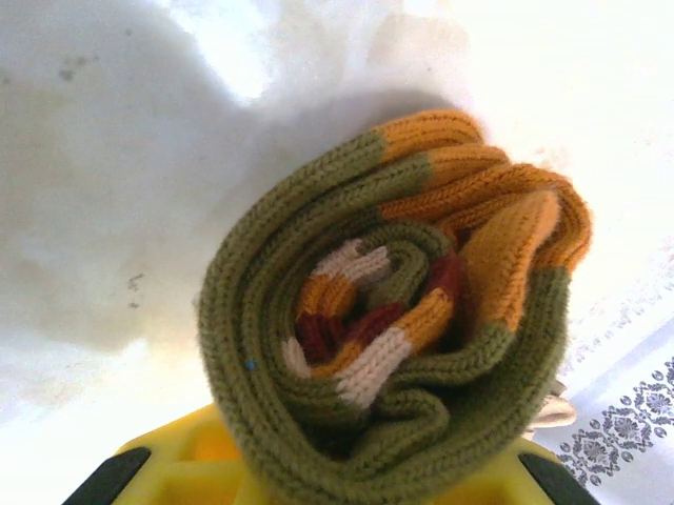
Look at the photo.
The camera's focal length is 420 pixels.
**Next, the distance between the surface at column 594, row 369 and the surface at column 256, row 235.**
about 61.3 cm

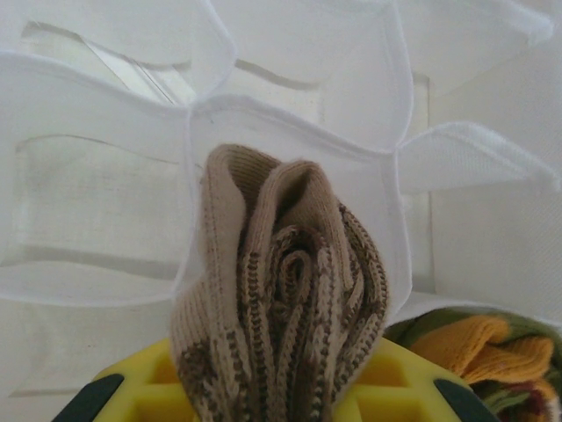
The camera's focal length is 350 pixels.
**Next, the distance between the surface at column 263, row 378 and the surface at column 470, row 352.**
about 7.9 cm

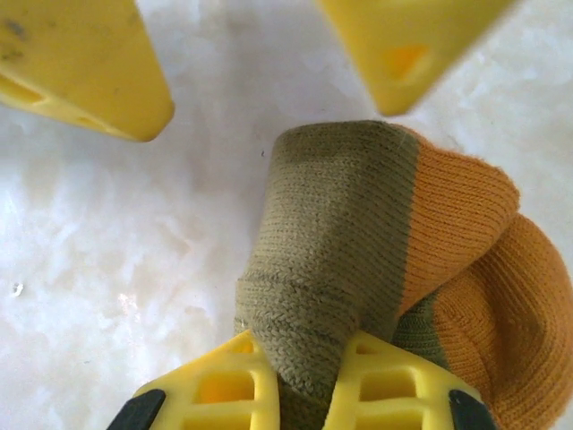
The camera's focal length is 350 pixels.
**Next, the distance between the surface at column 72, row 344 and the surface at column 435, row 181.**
about 13.2 cm

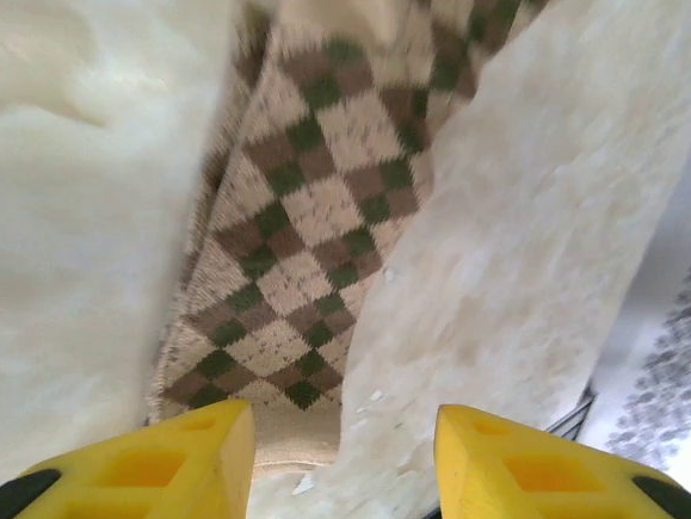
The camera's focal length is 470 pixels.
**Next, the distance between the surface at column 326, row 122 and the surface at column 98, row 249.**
about 7.5 cm

